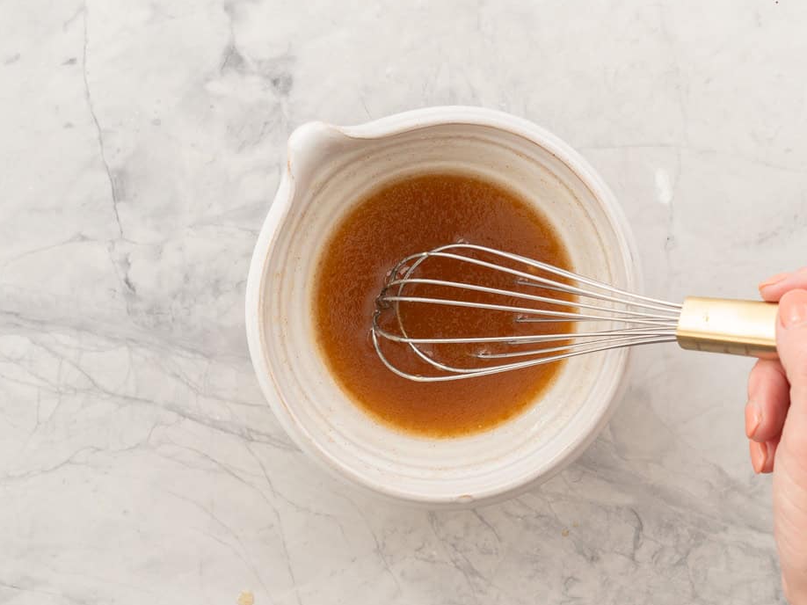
With the gripper opened to 7 cm, will the bowl rim fit between the fingers?
no
Before the grasp: does the white ceramic bowl fit within a 33 cm grip aperture?
yes
how far apart the whisk @ (616, 319) and the white ceramic bowl @ (291, 302)
Tell me briefly.
Roughly 16.1 cm.
